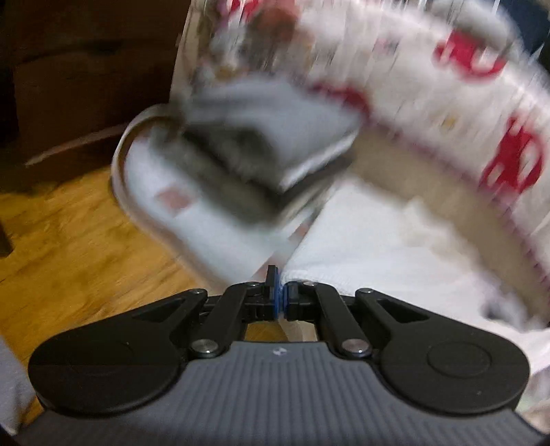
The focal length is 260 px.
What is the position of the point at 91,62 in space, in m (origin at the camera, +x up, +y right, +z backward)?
(0.250, -0.308, -0.282)

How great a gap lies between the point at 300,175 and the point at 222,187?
0.164 meters

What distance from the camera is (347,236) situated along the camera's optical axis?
52.2 cm

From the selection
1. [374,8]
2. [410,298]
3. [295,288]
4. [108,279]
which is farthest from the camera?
[374,8]

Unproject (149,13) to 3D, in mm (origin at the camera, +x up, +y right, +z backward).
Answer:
(356, -227, -304)

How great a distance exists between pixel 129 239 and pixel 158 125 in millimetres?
272

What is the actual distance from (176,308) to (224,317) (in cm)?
2.2

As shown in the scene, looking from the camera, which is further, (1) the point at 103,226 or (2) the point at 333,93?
(2) the point at 333,93

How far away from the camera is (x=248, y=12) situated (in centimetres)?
55.7

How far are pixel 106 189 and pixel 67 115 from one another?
173 mm

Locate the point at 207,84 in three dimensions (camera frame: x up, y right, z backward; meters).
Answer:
(0.352, -0.192, -0.616)

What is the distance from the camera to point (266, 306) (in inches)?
3.81

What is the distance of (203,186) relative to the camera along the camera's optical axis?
0.490 m

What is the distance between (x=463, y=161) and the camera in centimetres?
55.9

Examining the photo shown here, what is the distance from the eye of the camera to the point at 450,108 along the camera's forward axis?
1.729 ft

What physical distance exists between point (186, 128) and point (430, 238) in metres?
0.625

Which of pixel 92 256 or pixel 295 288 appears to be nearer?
pixel 295 288

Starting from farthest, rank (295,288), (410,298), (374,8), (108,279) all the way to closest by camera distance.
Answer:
(374,8)
(410,298)
(108,279)
(295,288)

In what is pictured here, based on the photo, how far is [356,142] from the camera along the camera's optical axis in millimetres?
727

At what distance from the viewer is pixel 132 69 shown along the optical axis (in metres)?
0.372

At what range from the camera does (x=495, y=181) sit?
51.4cm

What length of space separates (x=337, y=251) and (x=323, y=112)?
269 millimetres

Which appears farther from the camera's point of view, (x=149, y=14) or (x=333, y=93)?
(x=333, y=93)
